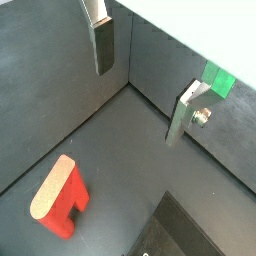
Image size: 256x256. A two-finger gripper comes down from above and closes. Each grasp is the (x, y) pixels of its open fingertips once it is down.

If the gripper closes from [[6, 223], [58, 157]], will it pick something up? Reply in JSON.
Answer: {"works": false, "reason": "misses"}

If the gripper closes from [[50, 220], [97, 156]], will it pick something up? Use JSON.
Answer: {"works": false, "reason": "finger_hits_object"}

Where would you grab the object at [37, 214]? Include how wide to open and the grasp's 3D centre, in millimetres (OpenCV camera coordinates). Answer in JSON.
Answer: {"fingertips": [[32, 230], [86, 167]], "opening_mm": 87, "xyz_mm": [-86, 69, 212]}

